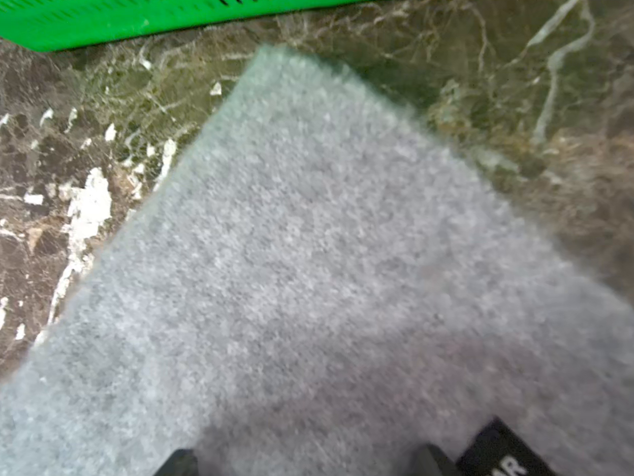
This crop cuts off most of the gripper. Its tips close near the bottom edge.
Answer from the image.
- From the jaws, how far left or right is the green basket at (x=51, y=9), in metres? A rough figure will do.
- left: 0.12 m
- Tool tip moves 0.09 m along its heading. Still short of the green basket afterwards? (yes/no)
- yes
